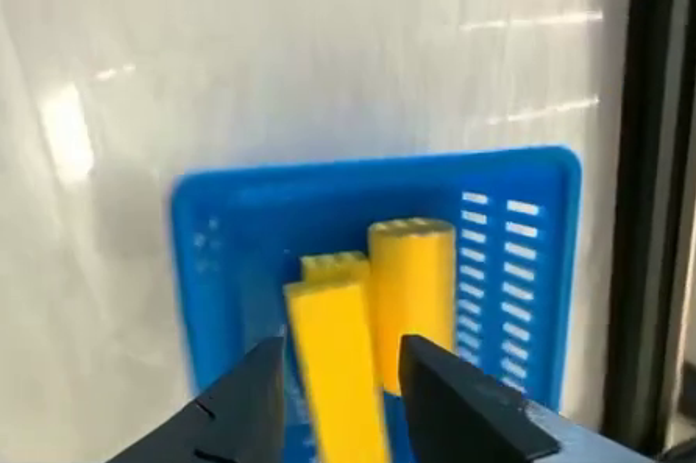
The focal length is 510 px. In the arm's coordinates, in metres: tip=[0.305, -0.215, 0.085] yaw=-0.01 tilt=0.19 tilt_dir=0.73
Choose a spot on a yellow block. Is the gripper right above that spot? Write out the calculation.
Yellow block: pixel (411, 242)
Where the gripper would land: (315, 295)
Offset right in the picture ~ 0.031 m
Offset up in the picture ~ 0.016 m
Picture right, in the arm's axes = (cos(yaw), sin(yaw)) = (cos(-0.01), sin(-0.01)) = (1.000, -0.010)
Picture up, in the arm's axes = (-sin(yaw), cos(yaw)) = (0.010, 1.000)
Move = offset right * picture right + offset up * picture up = 0.031 * (1.000, -0.010) + 0.016 * (0.010, 1.000) = (0.031, 0.016) m
New position = tip + move = (0.305, -0.215) + (0.031, 0.016) = (0.336, -0.199) m
Length of the move = sqrt(0.031**2 + 0.016**2) = 0.035 m
Lined up (within 0.02 m)? 0.035 >= 0.02, so no
